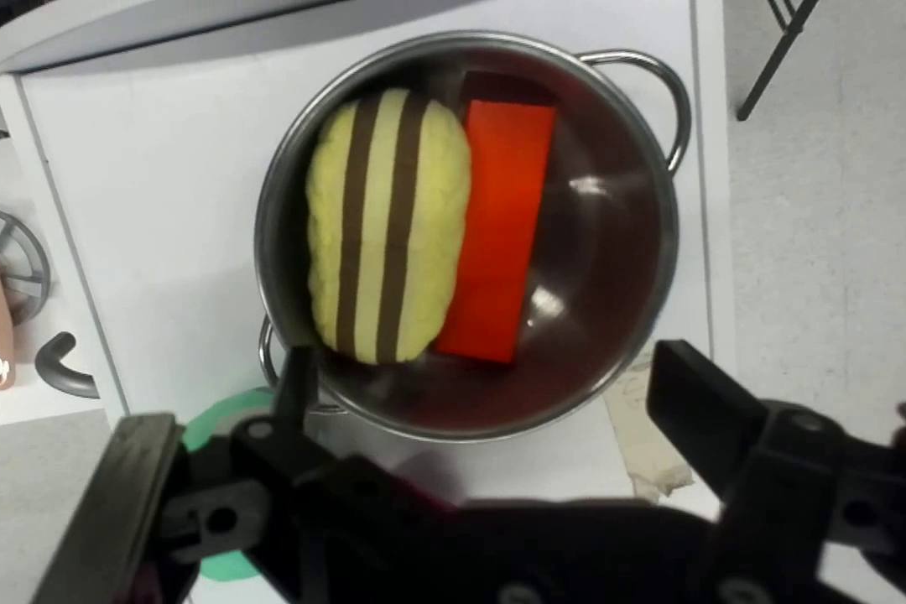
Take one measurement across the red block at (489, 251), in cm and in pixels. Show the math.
Physical size ≈ 9.0 cm
Edges: (473, 359), (513, 102)
Size in the image = √((513 - 473)² + (359 - 102)²) = 260 px
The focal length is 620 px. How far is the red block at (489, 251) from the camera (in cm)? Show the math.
Depth = focal length · physical size / size in the image = 620 · 9.0 / 260 = 21.5 cm
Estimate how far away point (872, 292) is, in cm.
111.7
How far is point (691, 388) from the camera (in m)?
0.142
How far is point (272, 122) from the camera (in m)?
0.235
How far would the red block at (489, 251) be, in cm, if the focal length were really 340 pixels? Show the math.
Depth = focal length · physical size / size in the image = 340 · 9.0 / 260 = 11.8 cm
